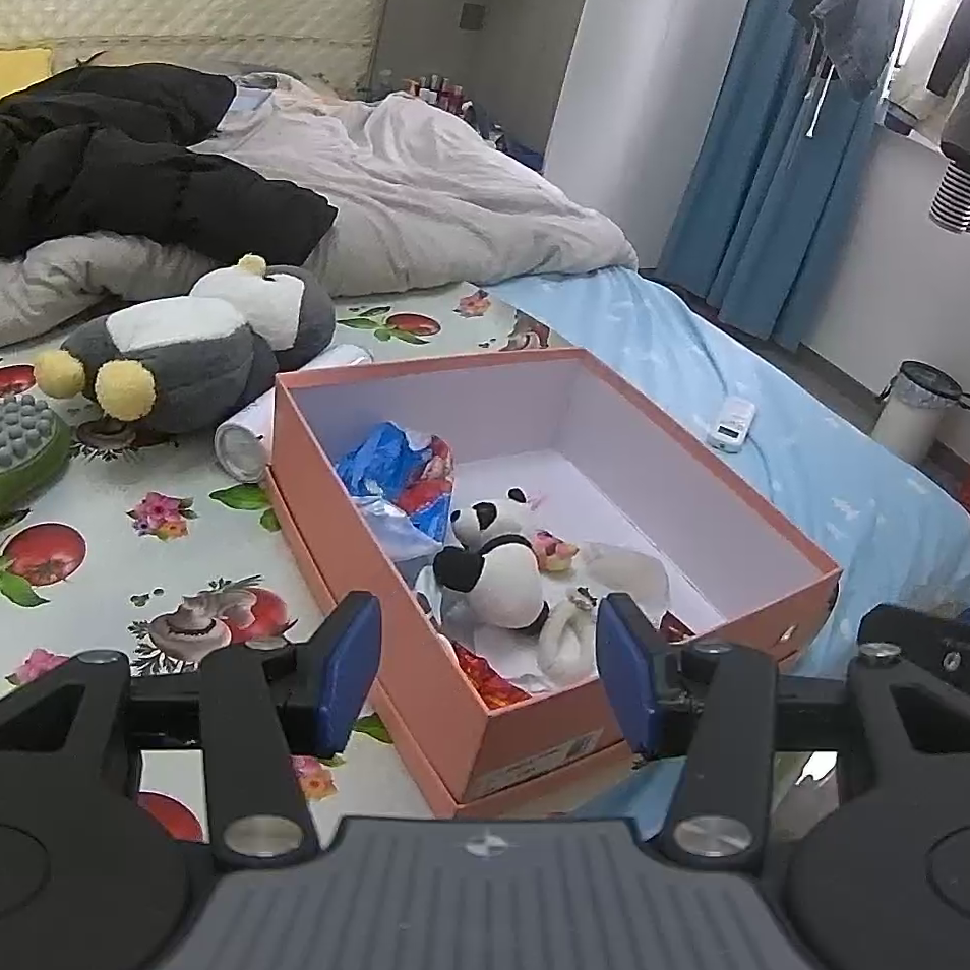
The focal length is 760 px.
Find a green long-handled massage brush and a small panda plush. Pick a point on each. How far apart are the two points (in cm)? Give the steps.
Green long-handled massage brush: pixel (14, 443), depth ≈ 54.5 cm
Small panda plush: pixel (489, 567), depth ≈ 52.3 cm
Gap across the image ≈ 40.4 cm
Depth gap = 54.5 - 52.3 = 2.2 cm
Total distance = √(gap across the image² + depth gap²) = √(40.4² + 2.2²) = 40.5 cm
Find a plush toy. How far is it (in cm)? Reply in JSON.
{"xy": [184, 361], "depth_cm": 60.9}
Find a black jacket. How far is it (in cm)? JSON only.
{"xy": [87, 149], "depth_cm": 76.4}
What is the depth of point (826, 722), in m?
0.090
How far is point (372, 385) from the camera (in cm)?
63.3
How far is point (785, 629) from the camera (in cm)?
50.5
